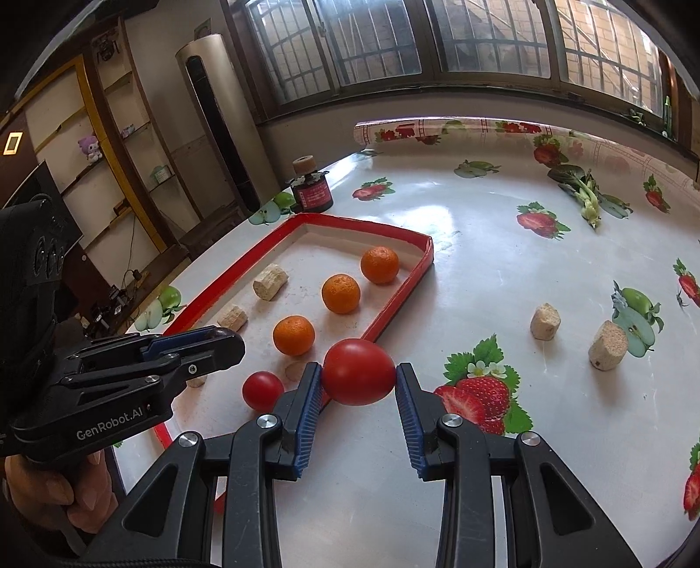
Q: I need the width of the red tomato at (358, 373).
A: 3.2 centimeters
Q: What's the depth of the red tomato at (358, 373) in this frame?
A: 11.0 centimeters
